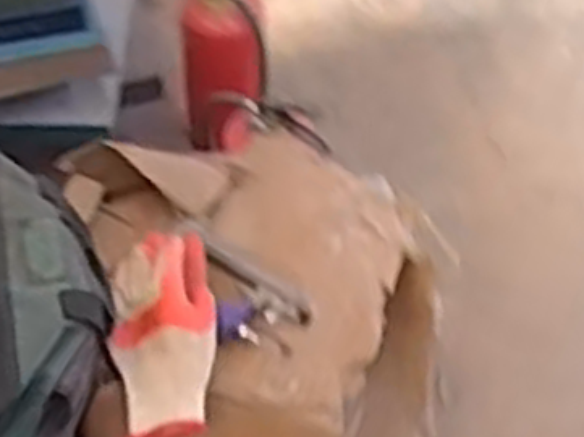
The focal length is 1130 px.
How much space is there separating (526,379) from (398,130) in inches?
21.25

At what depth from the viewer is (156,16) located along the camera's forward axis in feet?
7.00

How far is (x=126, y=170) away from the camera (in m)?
1.43

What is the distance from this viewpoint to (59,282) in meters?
1.16

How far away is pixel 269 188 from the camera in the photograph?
4.871ft

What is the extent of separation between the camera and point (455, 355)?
5.863 ft

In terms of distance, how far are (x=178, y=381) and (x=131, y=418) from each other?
0.06 metres

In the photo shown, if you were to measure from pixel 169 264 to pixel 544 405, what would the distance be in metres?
0.75

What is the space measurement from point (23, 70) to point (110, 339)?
621 millimetres

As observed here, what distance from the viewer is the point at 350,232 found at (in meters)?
1.46

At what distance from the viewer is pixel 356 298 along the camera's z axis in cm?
139.6

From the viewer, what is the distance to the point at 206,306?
1.27 meters

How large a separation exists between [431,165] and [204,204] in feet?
2.20

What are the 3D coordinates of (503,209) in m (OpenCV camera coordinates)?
(0.366, -0.015, 1.935)

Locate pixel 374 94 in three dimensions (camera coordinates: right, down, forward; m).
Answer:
(0.153, -0.229, 2.100)

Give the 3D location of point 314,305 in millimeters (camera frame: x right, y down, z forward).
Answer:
(28, 105, 1373)

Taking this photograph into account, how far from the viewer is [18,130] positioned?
1797 millimetres
